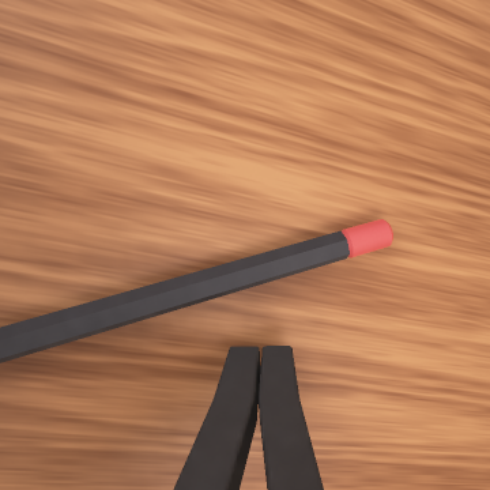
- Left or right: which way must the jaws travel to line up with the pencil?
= left
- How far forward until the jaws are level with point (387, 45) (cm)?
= 5.1
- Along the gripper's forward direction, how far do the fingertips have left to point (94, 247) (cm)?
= 0.7
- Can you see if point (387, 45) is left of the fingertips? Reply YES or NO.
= NO
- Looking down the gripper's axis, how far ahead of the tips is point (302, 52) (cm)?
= 4.3
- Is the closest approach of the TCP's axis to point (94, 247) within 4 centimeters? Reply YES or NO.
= NO
